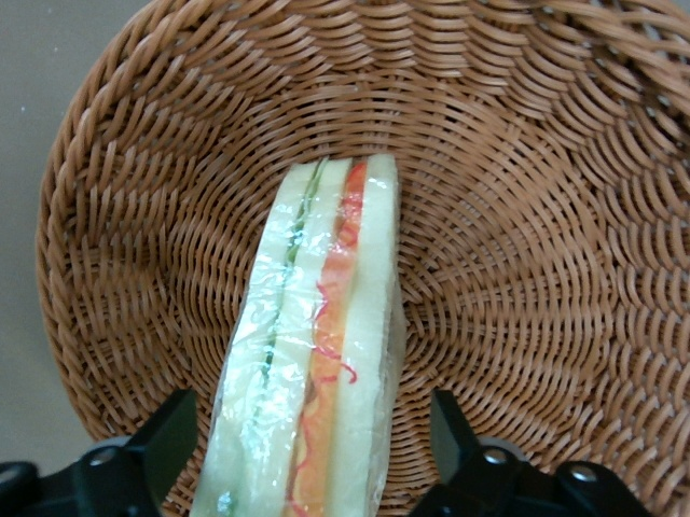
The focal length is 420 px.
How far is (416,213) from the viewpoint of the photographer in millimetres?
186

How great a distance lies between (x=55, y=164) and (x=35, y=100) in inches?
3.33

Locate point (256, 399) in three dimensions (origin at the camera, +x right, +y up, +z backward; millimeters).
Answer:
(-27, -40, -124)

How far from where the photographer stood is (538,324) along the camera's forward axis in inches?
7.43

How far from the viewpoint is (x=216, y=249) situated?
20.8cm

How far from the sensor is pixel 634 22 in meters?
0.121

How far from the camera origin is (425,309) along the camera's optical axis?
199 millimetres

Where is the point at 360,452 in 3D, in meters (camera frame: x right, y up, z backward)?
(0.004, -0.055, -0.121)

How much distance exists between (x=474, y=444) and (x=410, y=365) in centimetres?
9.6

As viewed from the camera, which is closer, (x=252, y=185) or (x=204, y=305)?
(x=252, y=185)

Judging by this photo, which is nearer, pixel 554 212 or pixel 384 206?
pixel 384 206

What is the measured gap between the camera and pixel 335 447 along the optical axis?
0.119 metres

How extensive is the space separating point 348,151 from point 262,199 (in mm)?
47

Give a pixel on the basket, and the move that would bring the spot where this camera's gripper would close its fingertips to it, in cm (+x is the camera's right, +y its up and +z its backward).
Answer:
(539, 215), offset (9.3, 7.3, -1.2)

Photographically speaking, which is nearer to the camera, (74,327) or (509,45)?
(509,45)

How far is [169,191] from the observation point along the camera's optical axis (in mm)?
202

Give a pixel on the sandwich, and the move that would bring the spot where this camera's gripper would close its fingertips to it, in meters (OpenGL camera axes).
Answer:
[314,357], offset (0.002, 0.024, 0.036)

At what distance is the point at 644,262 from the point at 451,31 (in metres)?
0.117

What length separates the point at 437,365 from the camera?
206mm
